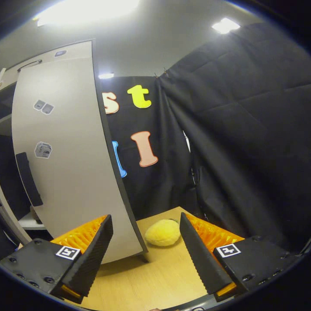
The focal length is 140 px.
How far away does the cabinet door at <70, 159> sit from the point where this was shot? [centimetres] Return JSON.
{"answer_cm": 28.4}
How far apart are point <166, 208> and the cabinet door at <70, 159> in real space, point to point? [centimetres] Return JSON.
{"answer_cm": 107.6}
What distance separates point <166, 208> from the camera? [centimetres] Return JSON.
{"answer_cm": 117.3}
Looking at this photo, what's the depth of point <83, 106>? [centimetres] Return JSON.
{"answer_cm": 30.0}
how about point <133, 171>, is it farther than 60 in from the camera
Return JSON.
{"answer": false}
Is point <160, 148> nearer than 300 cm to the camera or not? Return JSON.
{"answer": true}
